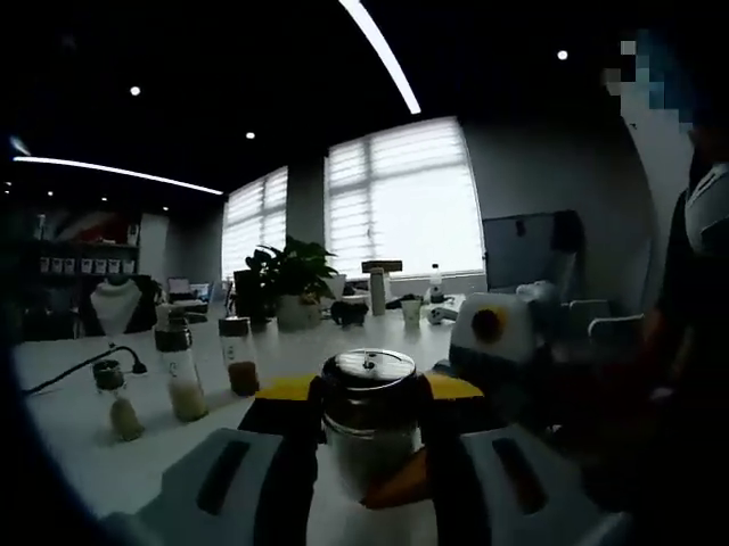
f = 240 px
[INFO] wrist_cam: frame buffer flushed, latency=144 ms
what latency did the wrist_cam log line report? 144 ms
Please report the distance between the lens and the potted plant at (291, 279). roughly 91 cm
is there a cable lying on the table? Yes, a black cable is on the left side of the table.
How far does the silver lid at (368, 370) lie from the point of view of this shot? roughly 11 cm
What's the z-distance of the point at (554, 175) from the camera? roughly 166 cm
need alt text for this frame A gripper holds a glass jar with a shiny metal lid over a white table in a dim room.
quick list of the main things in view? gripper, glass jars, potted plant, table, windows, ceiling lights
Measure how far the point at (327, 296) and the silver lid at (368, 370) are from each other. roughly 105 cm
